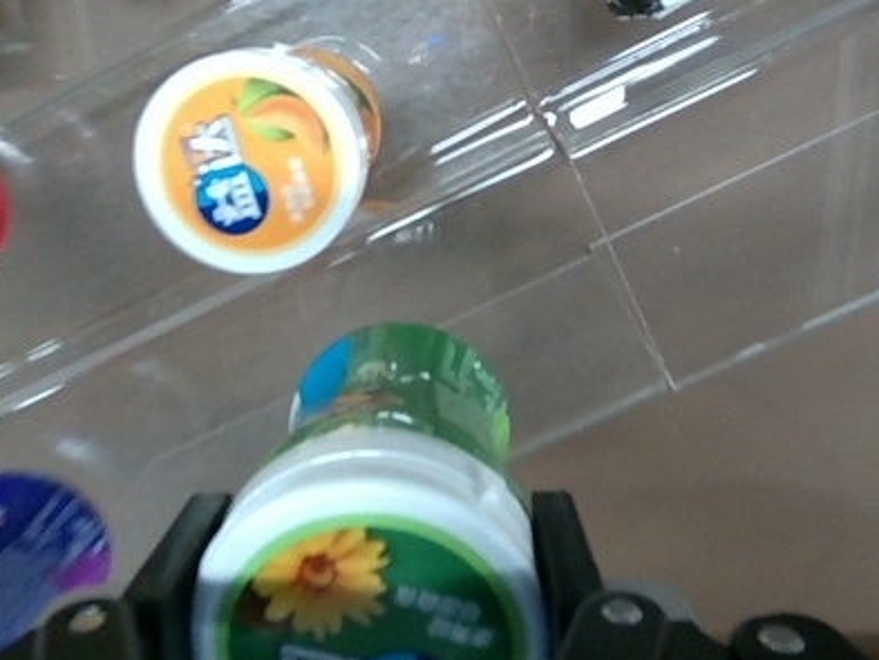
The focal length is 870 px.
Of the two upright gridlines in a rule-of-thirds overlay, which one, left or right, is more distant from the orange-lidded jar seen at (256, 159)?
right
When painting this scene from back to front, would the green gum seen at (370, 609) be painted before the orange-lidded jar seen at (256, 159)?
no
